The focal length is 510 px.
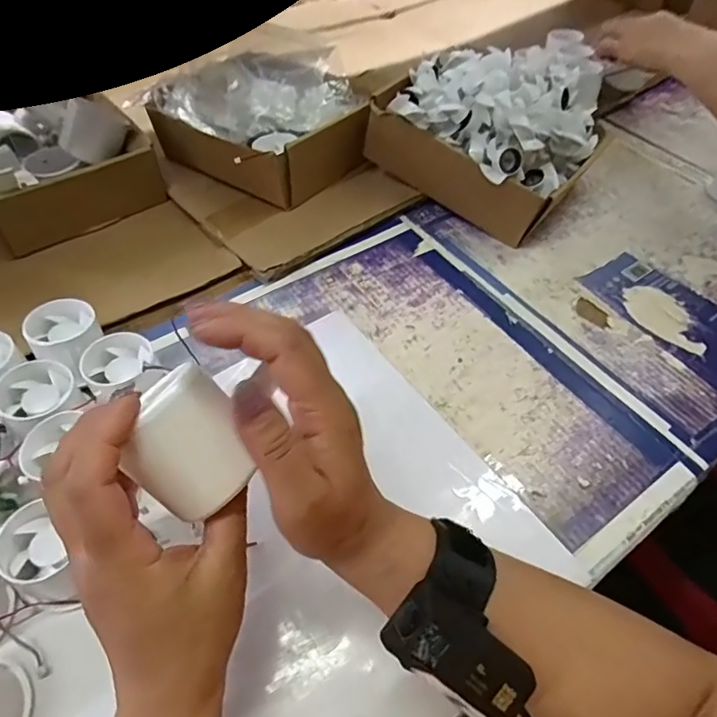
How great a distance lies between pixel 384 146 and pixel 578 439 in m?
0.360

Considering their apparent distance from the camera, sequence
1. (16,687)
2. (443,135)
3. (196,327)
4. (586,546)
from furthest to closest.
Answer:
(443,135), (586,546), (16,687), (196,327)

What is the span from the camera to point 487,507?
36.3cm

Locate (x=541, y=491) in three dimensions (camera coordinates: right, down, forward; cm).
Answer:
(13.3, 9.7, 37.1)

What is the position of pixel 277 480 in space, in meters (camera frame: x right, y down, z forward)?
(-0.033, 0.050, 0.210)

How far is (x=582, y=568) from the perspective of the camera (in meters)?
0.339

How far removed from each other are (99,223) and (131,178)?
61mm

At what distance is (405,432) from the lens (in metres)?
0.402

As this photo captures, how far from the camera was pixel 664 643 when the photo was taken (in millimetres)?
277

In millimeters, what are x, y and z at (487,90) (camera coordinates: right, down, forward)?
(124, -258, 491)

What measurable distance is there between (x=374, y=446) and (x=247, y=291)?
0.196 m

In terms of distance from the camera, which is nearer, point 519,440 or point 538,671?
point 538,671

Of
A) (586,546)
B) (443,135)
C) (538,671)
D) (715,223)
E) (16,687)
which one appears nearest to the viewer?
(538,671)

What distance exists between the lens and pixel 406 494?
0.376 m

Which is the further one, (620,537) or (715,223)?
(715,223)

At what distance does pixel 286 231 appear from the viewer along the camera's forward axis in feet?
1.702

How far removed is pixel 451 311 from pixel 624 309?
0.168 m

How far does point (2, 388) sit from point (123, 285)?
0.542 ft

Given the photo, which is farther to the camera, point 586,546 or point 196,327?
point 586,546

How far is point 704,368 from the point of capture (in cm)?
44.4

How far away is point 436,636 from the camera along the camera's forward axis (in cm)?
21.0

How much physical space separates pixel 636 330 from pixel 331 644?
0.373 metres

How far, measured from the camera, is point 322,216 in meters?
0.543
